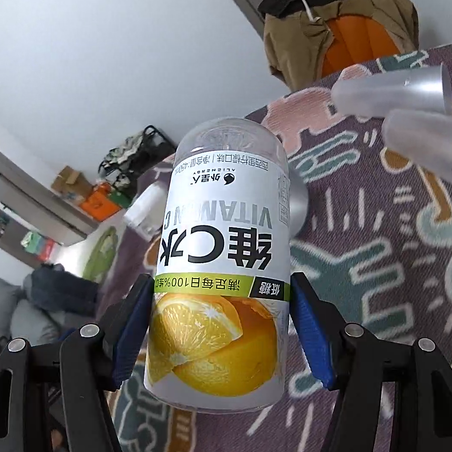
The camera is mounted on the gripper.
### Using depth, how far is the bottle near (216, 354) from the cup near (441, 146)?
approx. 27.1 centimeters

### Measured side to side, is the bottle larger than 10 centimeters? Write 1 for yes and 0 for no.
0

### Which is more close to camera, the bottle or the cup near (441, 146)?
the bottle

